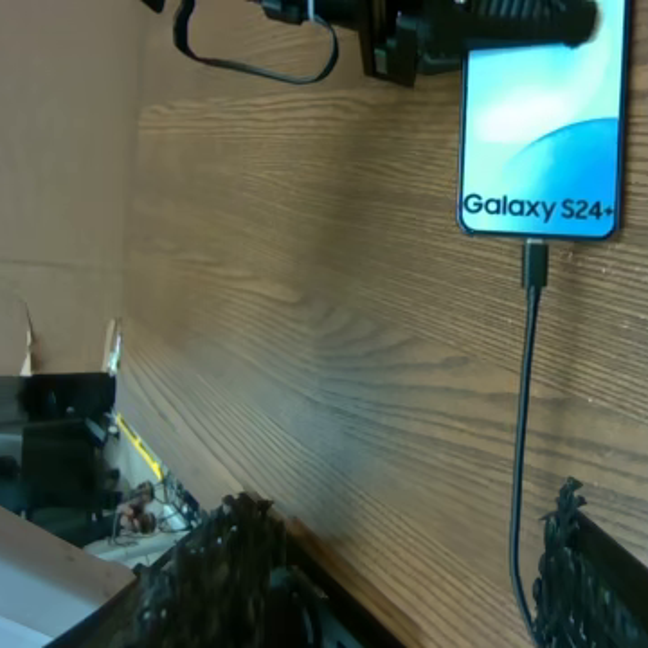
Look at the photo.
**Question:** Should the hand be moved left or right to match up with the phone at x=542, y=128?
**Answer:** right

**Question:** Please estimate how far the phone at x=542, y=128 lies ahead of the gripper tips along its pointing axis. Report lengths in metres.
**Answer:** 0.220m

